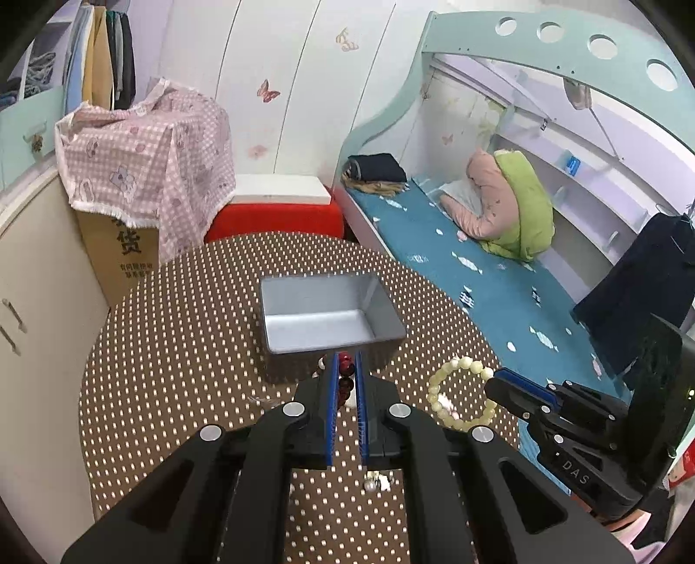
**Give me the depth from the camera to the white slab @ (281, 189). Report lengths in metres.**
roughly 1.317 metres

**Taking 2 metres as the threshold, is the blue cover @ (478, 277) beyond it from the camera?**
no

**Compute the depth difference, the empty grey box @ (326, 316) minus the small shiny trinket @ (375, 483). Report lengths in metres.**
roughly 0.139 metres

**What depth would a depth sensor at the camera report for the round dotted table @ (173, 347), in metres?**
roughly 0.259 metres

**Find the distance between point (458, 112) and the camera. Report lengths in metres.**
roughly 1.441 metres

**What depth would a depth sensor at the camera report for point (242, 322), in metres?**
roughly 0.314 metres

